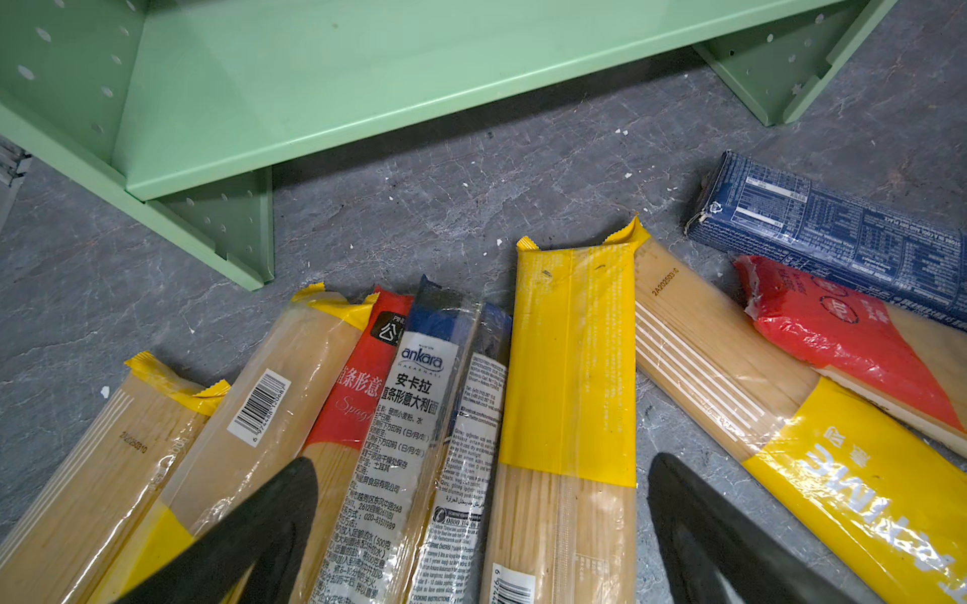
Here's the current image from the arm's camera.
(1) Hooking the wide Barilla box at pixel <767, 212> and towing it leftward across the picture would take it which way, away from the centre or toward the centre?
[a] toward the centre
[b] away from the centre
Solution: [a]
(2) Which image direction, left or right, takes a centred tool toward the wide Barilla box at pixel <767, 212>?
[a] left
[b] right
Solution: [b]
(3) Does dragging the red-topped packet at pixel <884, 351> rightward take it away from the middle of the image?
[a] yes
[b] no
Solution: [a]
